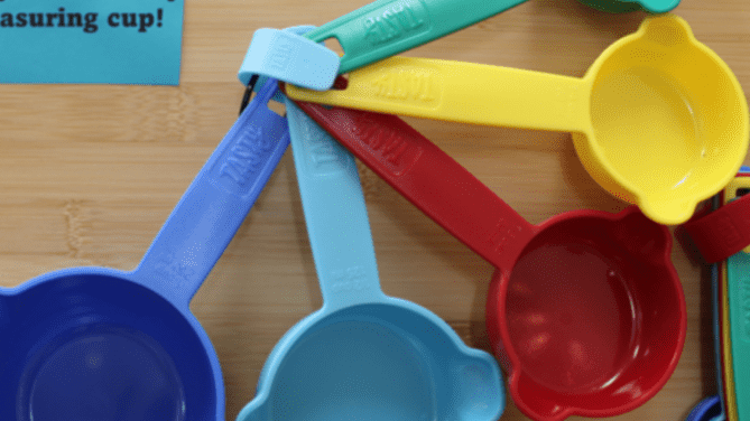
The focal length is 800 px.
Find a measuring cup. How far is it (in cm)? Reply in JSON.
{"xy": [608, 112], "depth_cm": 30.3}
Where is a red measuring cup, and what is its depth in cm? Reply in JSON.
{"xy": [544, 278], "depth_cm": 30.3}
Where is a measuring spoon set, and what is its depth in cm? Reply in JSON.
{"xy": [748, 385], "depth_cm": 29.5}
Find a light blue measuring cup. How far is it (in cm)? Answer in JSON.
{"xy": [363, 375], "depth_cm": 29.3}
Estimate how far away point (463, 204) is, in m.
0.29
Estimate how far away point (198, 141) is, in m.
0.30
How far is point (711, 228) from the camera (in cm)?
29.6
